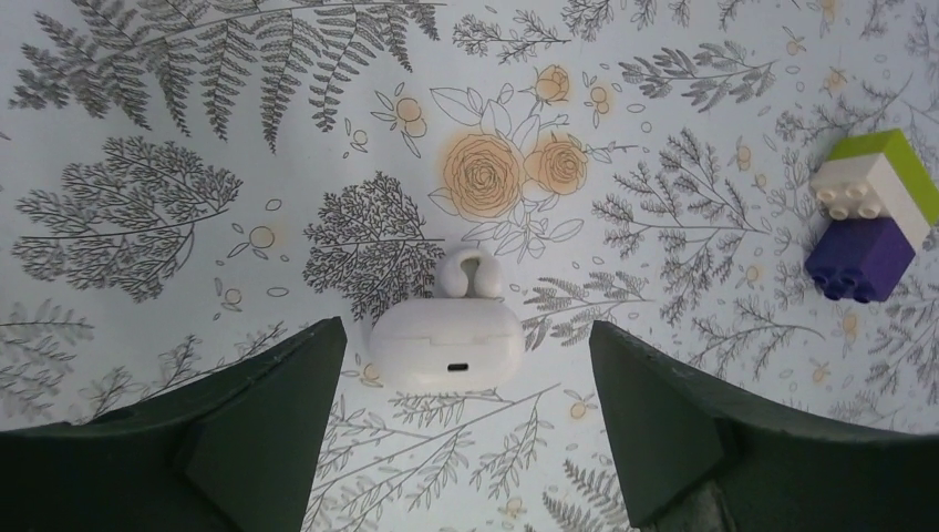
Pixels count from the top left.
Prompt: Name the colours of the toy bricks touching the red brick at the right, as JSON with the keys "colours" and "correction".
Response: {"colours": null, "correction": "There is no red brick at the right; the bricks there are green, white and purple."}

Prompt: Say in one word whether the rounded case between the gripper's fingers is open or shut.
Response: Shut

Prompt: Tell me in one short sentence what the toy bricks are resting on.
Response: The toy bricks are on a white surface printed with plants and flowers.

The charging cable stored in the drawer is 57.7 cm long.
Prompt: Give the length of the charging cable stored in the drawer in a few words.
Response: 57.7 cm long

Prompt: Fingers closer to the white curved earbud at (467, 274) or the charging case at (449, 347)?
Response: the charging case

